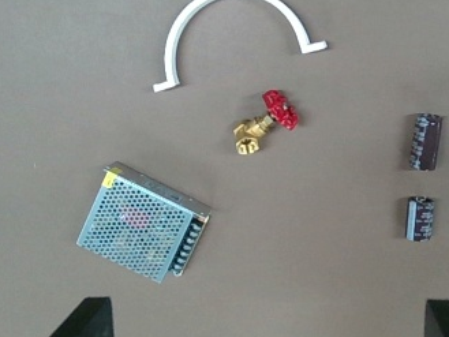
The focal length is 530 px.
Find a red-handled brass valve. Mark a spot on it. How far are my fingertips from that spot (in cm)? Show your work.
Where the fingertips would meet: at (268, 328), depth ≈ 16.4 cm
Red-handled brass valve: at (250, 130), depth ≈ 59.5 cm
Ahead = object depth − fingertip depth = 59.5 − 16.4 = 43.1 cm
Right of the fingertips ≈ -4.7 cm
Down from the fingertips ≈ -6.0 cm
Distance = √(ahead² + right² + down²) = √(43.1² + (-4.7)² + (-6.0)²) = 43.8 cm
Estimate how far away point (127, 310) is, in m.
0.667
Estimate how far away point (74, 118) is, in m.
0.627
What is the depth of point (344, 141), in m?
0.623
